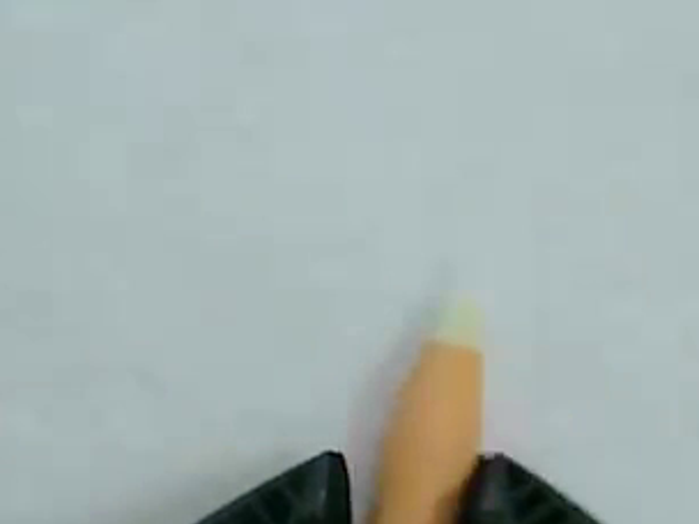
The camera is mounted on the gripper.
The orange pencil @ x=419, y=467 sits 5.3 inches from the camera.
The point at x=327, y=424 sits 5.6 inches from the camera.
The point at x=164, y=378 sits 5.6 inches from the camera.
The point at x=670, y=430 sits 5.7 inches from the camera.
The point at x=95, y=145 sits 5.8 inches from the camera.
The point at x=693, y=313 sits 5.8 inches from the camera.
